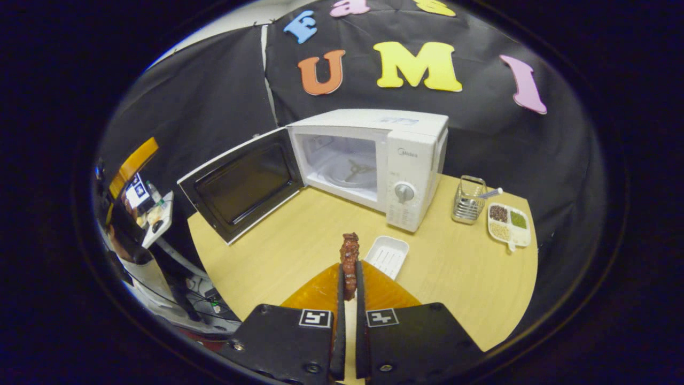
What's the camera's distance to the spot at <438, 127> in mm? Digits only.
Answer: 298
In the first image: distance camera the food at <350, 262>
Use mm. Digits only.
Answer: 137
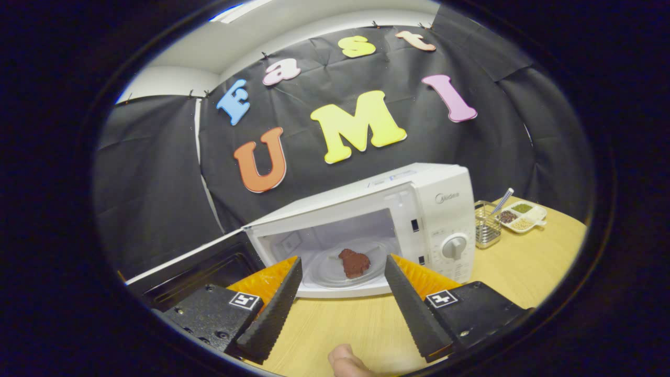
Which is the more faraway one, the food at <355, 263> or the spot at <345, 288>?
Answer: food at <355, 263>
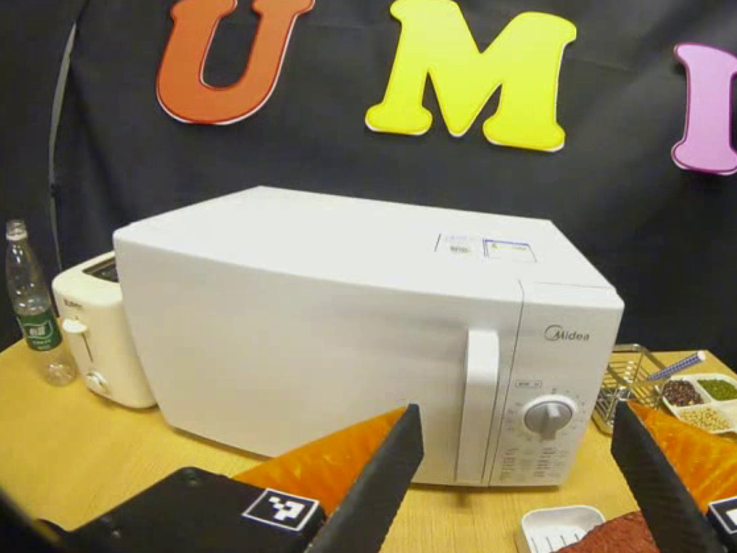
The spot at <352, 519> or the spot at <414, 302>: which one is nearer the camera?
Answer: spot at <352, 519>
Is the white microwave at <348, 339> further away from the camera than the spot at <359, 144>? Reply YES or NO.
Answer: NO
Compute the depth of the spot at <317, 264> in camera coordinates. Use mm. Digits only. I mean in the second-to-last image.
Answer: 448
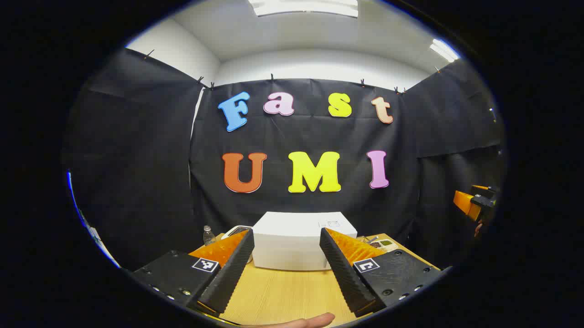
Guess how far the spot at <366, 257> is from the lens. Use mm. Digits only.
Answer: 72
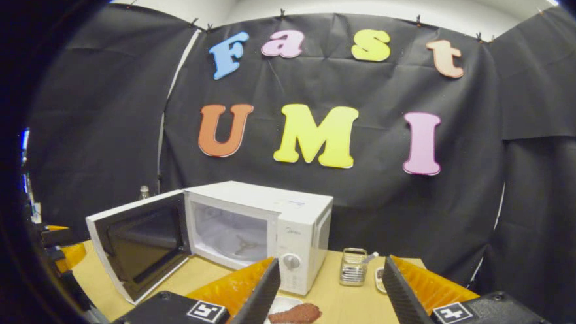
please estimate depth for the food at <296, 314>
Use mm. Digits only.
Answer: 294
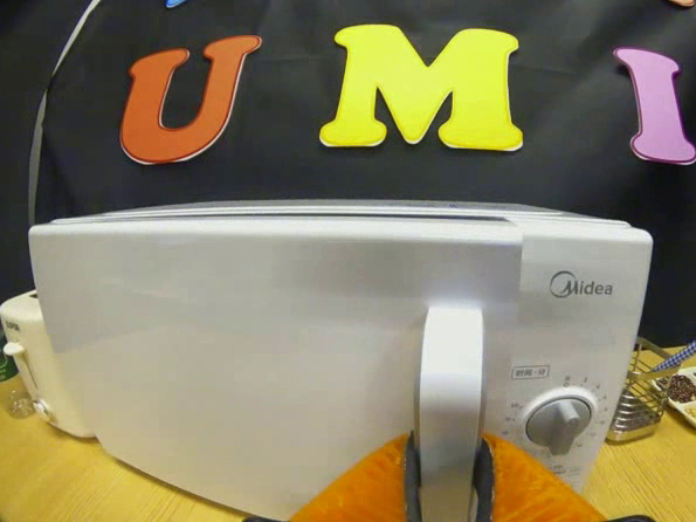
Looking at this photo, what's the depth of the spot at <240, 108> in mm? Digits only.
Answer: 632
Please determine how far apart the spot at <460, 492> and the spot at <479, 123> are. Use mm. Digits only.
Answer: 616
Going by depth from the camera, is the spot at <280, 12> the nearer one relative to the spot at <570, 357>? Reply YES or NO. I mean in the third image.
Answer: NO
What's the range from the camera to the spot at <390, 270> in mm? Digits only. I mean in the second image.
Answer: 126
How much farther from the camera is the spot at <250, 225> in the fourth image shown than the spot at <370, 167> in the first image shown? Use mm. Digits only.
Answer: 336
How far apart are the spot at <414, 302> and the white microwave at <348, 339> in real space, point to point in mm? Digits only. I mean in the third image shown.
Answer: 56
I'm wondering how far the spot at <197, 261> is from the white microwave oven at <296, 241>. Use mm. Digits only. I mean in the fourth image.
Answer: 453
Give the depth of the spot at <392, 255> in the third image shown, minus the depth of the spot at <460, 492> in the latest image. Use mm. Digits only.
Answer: 212
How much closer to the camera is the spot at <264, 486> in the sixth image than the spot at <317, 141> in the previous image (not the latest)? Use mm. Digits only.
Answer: 719
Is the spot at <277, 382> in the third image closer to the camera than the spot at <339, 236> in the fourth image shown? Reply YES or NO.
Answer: NO
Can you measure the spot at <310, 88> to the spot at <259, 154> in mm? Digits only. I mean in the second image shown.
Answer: 451
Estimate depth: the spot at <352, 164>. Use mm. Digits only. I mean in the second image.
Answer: 670
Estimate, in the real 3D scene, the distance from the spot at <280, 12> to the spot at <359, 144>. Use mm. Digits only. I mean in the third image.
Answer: 337
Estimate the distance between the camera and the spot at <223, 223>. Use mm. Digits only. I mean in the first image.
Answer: 390
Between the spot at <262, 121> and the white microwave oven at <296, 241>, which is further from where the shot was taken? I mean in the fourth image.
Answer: spot at <262, 121>
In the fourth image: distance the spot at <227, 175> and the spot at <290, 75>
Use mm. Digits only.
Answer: 1096
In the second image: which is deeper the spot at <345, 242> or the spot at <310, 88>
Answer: spot at <310, 88>
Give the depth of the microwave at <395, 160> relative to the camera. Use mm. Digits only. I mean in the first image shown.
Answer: 296
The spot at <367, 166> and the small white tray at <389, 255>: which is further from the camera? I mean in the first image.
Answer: spot at <367, 166>
